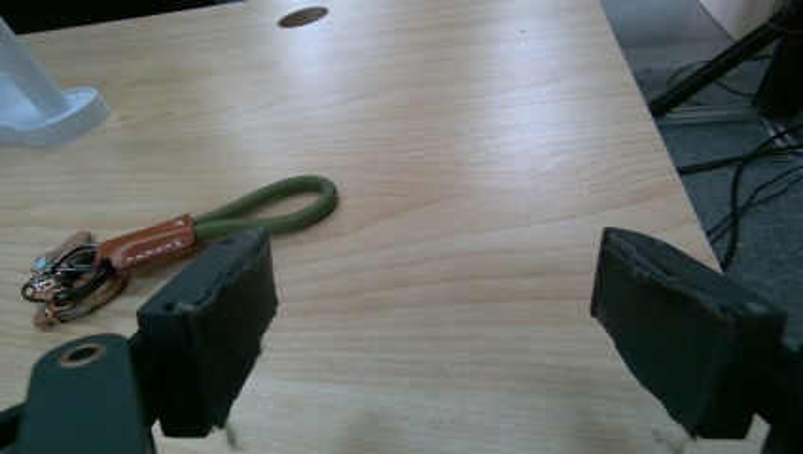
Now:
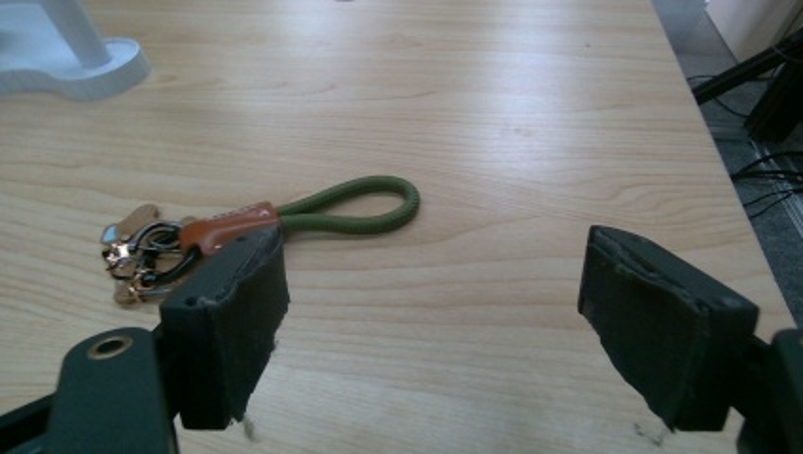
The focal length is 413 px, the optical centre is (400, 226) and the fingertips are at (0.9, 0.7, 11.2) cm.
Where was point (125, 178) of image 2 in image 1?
[69, 211]
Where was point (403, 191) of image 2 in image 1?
[320, 188]
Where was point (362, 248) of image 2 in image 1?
[277, 247]
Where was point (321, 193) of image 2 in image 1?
[239, 200]
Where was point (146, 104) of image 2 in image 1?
[101, 143]
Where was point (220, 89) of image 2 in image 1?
[169, 121]
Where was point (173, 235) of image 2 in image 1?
[92, 255]
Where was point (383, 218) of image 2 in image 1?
[296, 215]
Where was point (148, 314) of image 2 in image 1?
[66, 335]
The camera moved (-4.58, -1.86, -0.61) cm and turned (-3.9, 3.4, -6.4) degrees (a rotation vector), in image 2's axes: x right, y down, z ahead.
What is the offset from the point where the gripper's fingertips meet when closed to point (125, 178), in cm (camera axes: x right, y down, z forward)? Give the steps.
Match in image 1: (69, 211)
Lens distortion: small
Corrected for the turn = (69, 211) rotated by (3.9, -3.4, 6.4) degrees = (29, 141)
Shift in x = 29 - 125 = -96 px
Pixels from centre = 29 - 400 = -371 px
Depth = (focal length * move right - pixels from centre * move ahead) / shift = (413 * (-4.58) - (-371) * (-0.61)) / (-96) = (-1891.54 - 226.31) / (-96) = -2117.85 / (-96) = 22.1 cm
Right of the camera = (x - centre x) * depth / focal length = (125 - 400) * 22.1 / 413 = -14.7 cm
Down from the camera = (y - centre y) * depth / focal length = (178 - 226) * 22.1 / 413 = -2.6 cm
From the fingertips = (right, down, depth) - fingertips = (-14.7, -2.6, 22.1) - (0.9, 0.7, 11.2) = (-15.6, -3.3, 10.9) cm
Is that point where the fingertips would close? no
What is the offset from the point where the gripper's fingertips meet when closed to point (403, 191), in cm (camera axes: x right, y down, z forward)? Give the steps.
Match in image 1: (320, 188)
Lens distortion: small
Corrected for the turn = (320, 188) rotated by (3.9, -3.4, 6.4) degrees = (300, 148)
Shift in x = 300 - 403 = -103 px
Pixels from centre = 300 - 400 = -100 px
Depth = (focal length * move right - pixels from centre * move ahead) / shift = (413 * (-4.58) - (-100) * (-0.61)) / (-103) = (-1891.54 - 61) / (-103) = -1952.54 / (-103) = 19.0 cm
Right of the camera = (x - centre x) * depth / focal length = (403 - 400) * 19.0 / 413 = 0.1 cm
Down from the camera = (y - centre y) * depth / focal length = (191 - 226) * 19.0 / 413 = -1.6 cm
From the fingertips = (right, down, depth) - fingertips = (0.1, -1.6, 19.0) - (0.9, 0.7, 11.2) = (-0.8, -2.3, 7.8) cm
Is that point where the fingertips would close? no
